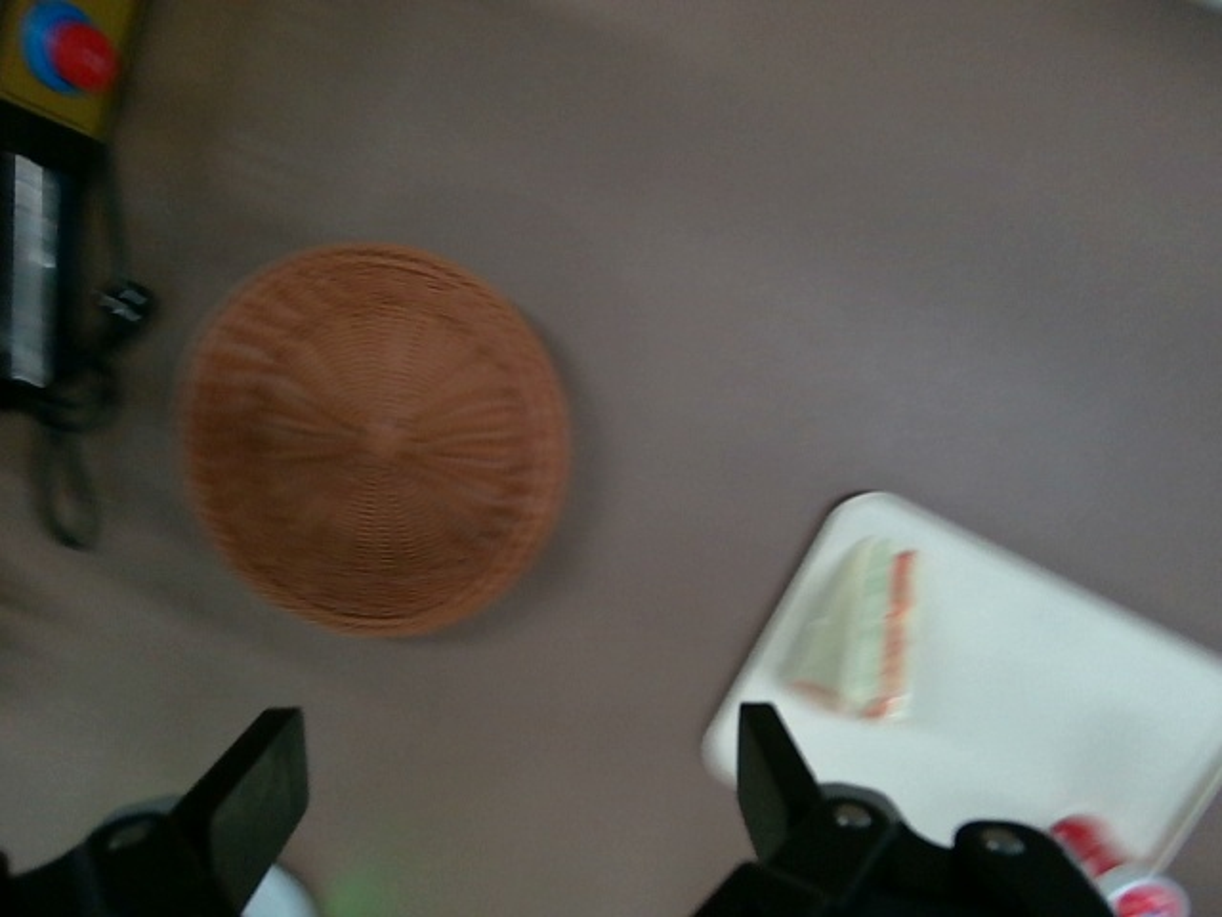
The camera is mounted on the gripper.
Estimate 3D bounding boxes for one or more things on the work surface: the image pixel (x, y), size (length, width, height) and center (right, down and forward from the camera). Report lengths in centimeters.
round brown wicker basket: [377, 442], [28.4, 28.2, 5.6], [-17.7, -1.2, 57.8] cm

